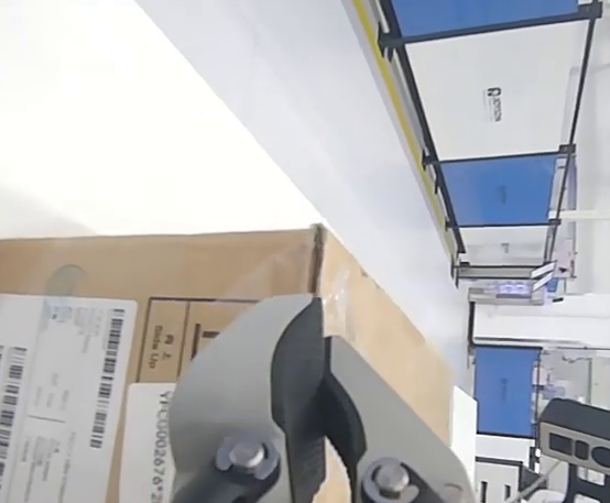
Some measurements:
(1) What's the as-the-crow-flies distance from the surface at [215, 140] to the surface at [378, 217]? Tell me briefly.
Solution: Somewhere around 2.96 m.
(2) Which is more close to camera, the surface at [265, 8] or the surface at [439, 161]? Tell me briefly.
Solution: Going with the surface at [265, 8].
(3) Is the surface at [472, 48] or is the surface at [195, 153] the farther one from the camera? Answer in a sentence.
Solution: The surface at [472, 48] is the farther one.
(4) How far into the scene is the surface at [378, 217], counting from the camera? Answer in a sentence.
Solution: That's 3.32 m.
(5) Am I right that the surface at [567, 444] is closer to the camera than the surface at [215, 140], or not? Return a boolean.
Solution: true
